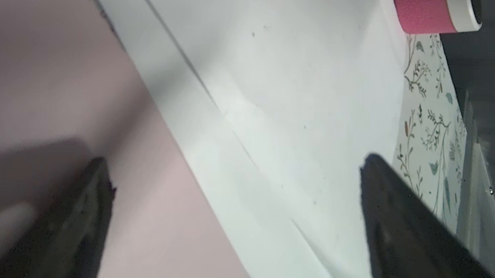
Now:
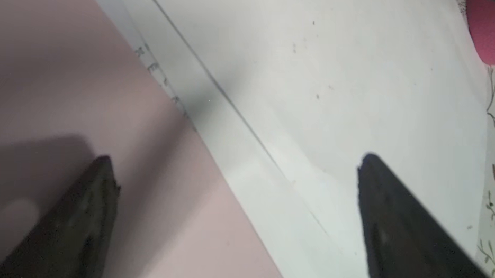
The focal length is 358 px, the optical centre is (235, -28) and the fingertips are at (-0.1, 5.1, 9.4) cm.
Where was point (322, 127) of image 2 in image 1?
[255, 64]
